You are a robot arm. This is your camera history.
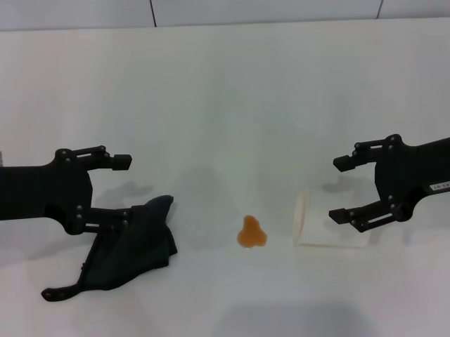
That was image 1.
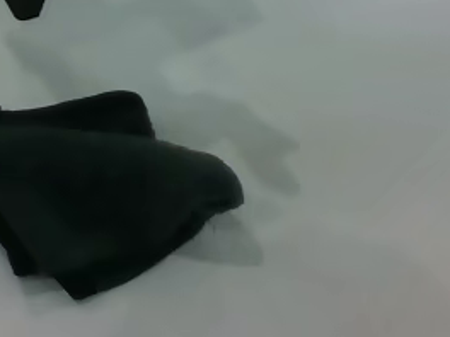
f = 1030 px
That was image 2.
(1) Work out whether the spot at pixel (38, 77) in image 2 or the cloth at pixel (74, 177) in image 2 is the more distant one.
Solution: The spot at pixel (38, 77) in image 2.
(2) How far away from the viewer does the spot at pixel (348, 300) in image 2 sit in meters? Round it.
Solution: ~0.38 metres.
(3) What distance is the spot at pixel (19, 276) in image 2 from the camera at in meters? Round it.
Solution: ~0.38 metres.
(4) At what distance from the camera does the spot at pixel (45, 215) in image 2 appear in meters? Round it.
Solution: ~0.38 metres.
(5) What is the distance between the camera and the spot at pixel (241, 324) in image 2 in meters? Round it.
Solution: ~0.37 metres.
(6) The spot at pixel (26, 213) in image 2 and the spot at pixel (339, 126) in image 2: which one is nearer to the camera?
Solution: The spot at pixel (26, 213) in image 2.
